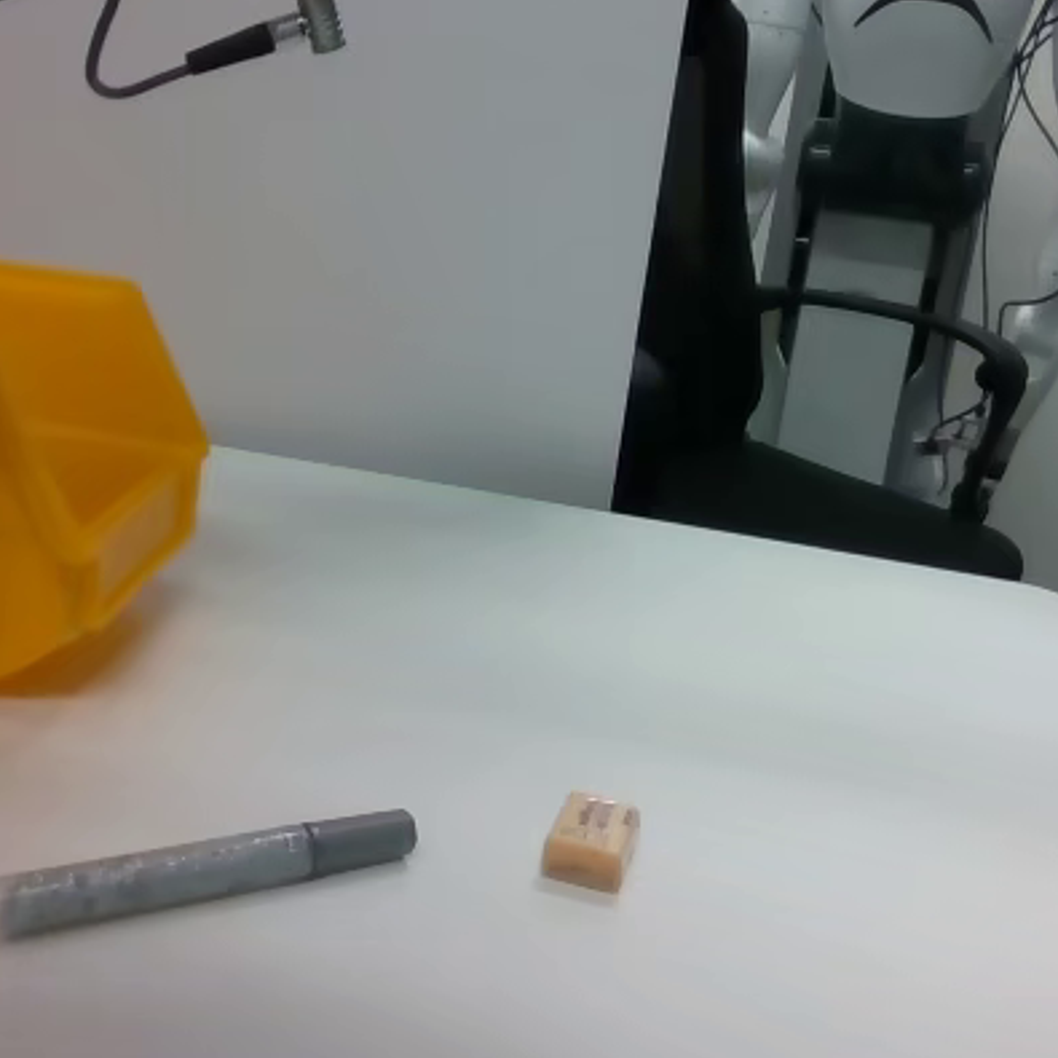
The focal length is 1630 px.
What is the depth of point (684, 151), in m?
2.01
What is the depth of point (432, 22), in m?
0.82
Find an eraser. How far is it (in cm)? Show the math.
Pixel: (587, 850)
Opposite edges: (552, 831), (632, 854)
Size in pixels = sqrt((632 - 552)^2 + (854 - 831)^2) = 83 px
Real size: about 2.3 cm
Depth = focal length * real size / size in pixels = 1630 * 2.3 / 83 = 45.2 cm
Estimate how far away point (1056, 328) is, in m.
2.23
